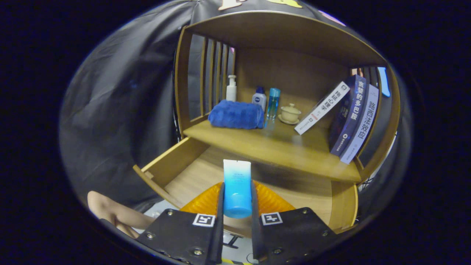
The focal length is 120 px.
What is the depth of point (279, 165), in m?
0.238
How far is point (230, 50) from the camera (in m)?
0.395
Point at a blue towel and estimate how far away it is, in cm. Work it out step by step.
Pixel: (239, 115)
Edge pixels: (210, 112), (263, 117)
Size in the image = √((263 − 210)² + (117 − 112)²) = 53 px
True size ≈ 15.6 cm
Depth = focal length × true size ÷ size in the image = 120 × 15.6 ÷ 53 = 35.3 cm
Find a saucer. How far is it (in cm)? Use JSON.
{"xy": [291, 123], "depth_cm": 40.8}
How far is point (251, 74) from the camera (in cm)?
46.7
